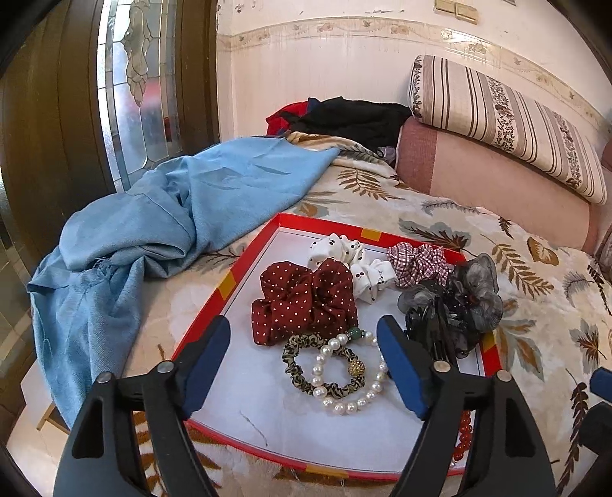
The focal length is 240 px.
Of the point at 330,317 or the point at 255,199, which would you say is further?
the point at 255,199

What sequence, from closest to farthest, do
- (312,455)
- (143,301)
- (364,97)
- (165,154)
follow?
(312,455) < (143,301) < (364,97) < (165,154)

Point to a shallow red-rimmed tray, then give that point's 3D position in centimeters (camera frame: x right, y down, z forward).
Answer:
(230, 285), at (-7.1, 2.8, 21.7)

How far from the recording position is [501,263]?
0.303m

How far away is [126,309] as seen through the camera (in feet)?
0.583

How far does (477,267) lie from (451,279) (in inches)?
1.18

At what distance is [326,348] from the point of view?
16.7 cm

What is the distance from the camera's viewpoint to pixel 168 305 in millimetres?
214

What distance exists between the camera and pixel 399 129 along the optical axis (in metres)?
0.600

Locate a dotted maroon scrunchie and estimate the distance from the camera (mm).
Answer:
(304, 302), 182 mm

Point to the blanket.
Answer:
[536,306]

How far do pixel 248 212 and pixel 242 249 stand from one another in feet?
0.245

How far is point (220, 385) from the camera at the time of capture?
0.154 m

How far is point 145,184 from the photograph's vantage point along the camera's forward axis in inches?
15.51

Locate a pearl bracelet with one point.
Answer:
(346,376)

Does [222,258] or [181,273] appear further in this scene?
[222,258]

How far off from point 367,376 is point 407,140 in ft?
2.051

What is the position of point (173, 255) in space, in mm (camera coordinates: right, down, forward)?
(-143, 0, 229)

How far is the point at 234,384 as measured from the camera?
0.156m

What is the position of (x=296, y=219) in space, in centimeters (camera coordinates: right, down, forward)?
(-1.1, -4.9, 31.0)

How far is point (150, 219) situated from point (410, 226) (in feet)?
1.283
